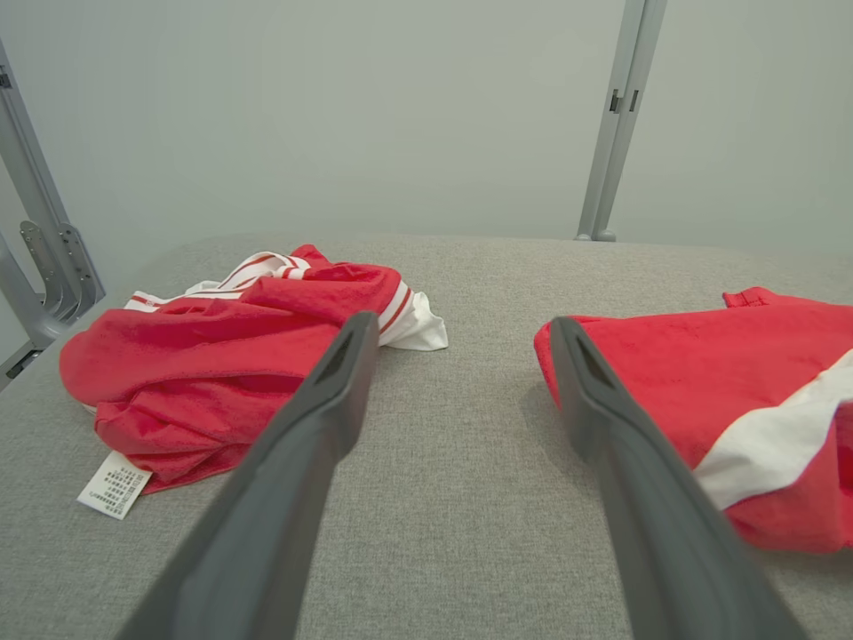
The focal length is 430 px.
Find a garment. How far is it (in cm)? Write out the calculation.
Position in the image: (188, 365)
Edge pixels: (96, 430), (382, 267)
Apparent size = sqrt((382 - 96)**2 + (430 - 267)**2) = 329 px
Physical size ~ 16.4 cm
Distance = focal length * physical size / apparent size = 430 * 16.4 / 329 = 21.4 cm
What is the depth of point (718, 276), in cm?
42.6
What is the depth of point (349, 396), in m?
0.079
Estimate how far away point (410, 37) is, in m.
0.619
